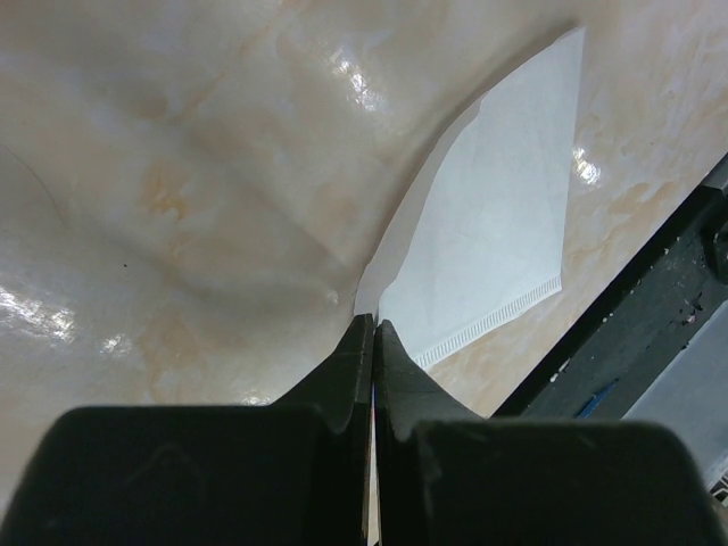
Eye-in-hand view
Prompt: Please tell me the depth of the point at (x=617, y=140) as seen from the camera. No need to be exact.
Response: About 0.20 meters.

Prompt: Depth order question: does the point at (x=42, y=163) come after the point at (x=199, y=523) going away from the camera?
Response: Yes.

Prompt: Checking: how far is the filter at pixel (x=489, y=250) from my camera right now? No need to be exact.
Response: About 0.18 meters.

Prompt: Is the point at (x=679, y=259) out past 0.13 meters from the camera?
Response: Yes.

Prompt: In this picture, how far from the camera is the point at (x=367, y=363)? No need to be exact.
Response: About 0.10 meters.

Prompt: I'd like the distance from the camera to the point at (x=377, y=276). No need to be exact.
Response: About 0.16 meters.

